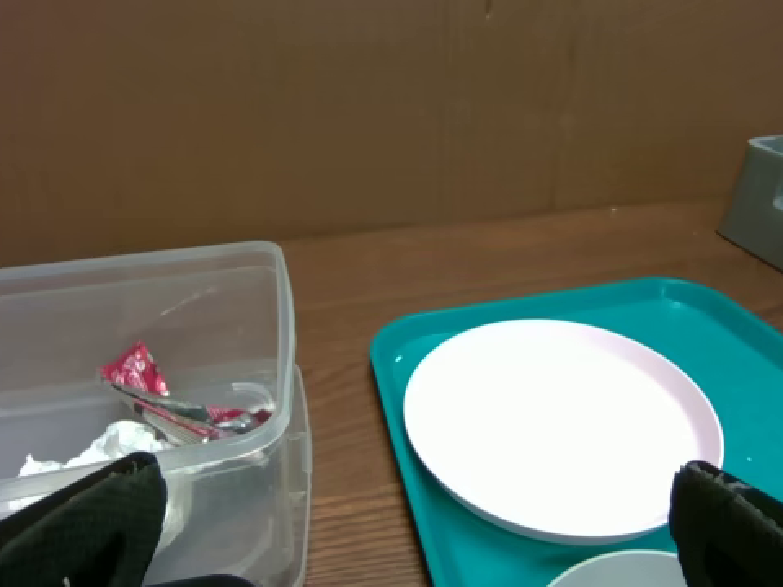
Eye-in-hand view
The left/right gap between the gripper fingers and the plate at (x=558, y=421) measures 8.8 cm right.
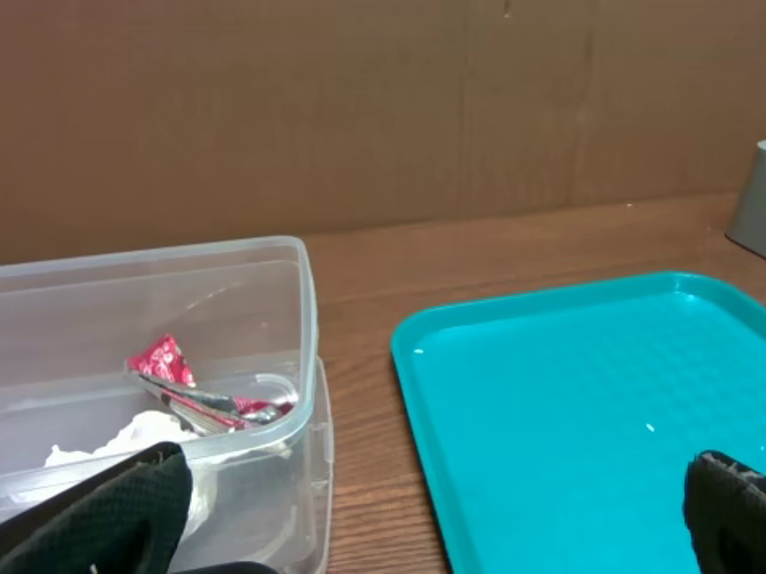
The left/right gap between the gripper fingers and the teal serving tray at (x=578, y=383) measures 9.8 cm right.
